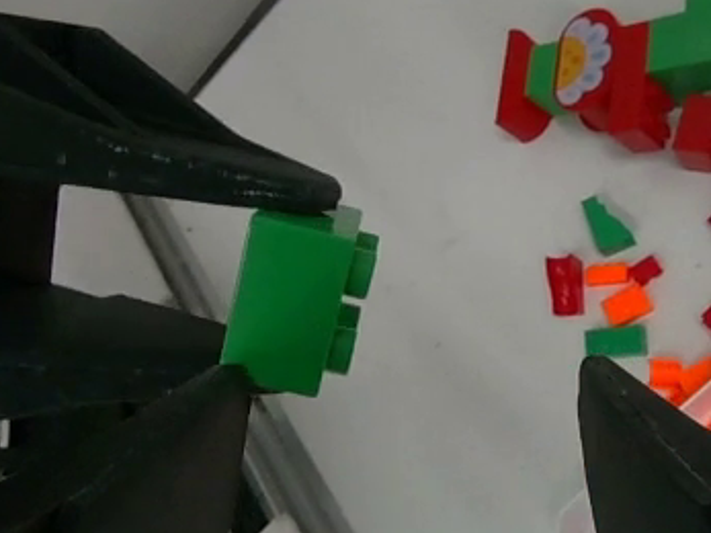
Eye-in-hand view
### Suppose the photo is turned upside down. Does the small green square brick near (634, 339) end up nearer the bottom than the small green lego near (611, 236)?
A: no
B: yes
A: no

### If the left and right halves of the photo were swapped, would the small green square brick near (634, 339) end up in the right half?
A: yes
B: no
B: no

